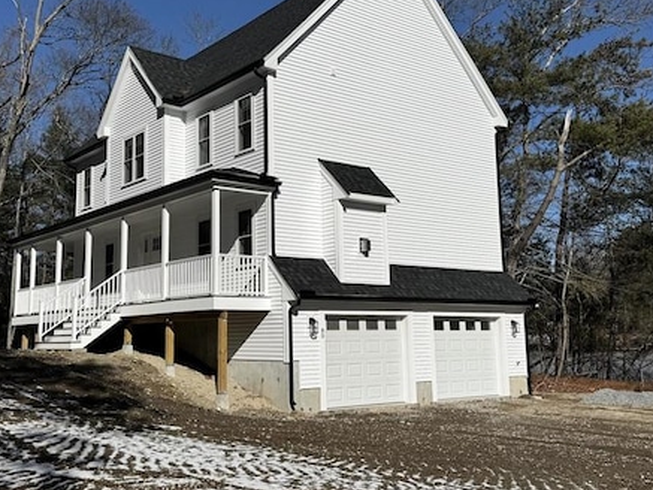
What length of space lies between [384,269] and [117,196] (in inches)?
381

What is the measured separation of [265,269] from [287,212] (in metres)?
1.59

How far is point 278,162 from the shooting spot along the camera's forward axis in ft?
55.7

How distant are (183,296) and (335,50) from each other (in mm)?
7729

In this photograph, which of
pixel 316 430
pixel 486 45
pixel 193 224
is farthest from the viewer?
pixel 486 45

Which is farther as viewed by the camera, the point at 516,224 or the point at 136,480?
the point at 516,224

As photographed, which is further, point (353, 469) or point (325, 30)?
point (325, 30)

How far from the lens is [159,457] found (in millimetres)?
8861

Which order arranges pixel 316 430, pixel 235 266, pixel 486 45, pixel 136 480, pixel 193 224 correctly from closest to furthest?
1. pixel 136 480
2. pixel 316 430
3. pixel 235 266
4. pixel 193 224
5. pixel 486 45

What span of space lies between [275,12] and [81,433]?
49.7 feet

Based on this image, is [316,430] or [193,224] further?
[193,224]

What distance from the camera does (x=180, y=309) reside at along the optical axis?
1607 centimetres

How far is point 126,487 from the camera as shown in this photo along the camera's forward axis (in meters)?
7.20

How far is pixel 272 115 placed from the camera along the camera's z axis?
17.1 metres

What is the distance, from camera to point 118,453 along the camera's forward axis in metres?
8.96

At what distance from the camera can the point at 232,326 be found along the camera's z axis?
55.7 feet

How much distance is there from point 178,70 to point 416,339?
1119 centimetres

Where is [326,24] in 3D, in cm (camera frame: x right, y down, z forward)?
(-1, -583, 1858)

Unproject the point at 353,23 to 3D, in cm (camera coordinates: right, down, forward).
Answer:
(73, -607, 1926)

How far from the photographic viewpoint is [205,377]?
17.0m

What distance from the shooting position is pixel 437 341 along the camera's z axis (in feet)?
61.0

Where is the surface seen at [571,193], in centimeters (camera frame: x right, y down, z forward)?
(1133, -241, 3354)

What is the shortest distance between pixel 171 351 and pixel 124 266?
3054 millimetres
